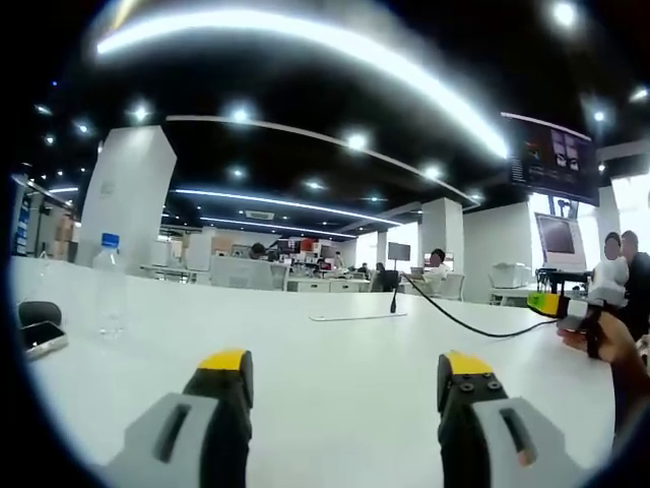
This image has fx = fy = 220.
Seen from the camera, the surface at [358, 108] lies at a depth of 2.35 m.
The segment joining the surface at [306, 210] and the surface at [355, 150] has a length of 2.54 m.
The camera sees the surface at [355, 150] at a depth of 3.41 m.
Between the surface at [231, 188] and the surface at [243, 144], the one more in the foreground is the surface at [243, 144].
